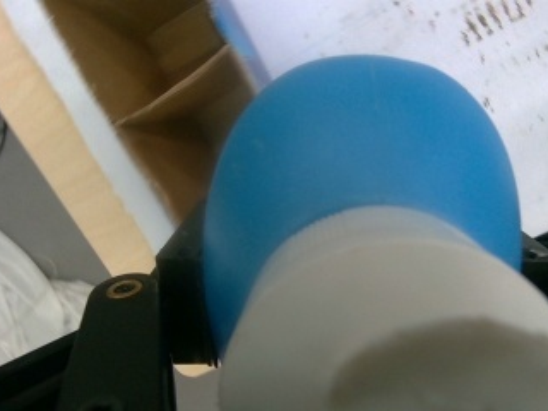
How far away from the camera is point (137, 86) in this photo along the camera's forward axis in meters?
0.325

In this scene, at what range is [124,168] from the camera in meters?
0.452

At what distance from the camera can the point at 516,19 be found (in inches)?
13.74

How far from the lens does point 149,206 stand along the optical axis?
0.460 m

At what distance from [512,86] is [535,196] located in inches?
4.77

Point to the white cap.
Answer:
(399, 315)

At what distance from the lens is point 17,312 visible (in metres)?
1.278

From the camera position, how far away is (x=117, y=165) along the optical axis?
452 mm

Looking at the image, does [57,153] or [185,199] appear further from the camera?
[57,153]

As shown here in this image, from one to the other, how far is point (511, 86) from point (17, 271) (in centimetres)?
146.5

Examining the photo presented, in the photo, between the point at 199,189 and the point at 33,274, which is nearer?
the point at 199,189

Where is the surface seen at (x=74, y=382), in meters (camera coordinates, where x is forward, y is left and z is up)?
(0.063, 0.033, -0.029)

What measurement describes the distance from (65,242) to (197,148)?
1.108m

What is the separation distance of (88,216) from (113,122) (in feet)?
0.880

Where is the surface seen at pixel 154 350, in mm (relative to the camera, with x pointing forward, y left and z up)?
(69, 22, -26)

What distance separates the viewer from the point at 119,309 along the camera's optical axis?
80mm

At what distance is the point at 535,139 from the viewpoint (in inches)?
14.65

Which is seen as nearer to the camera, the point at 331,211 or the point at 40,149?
the point at 331,211
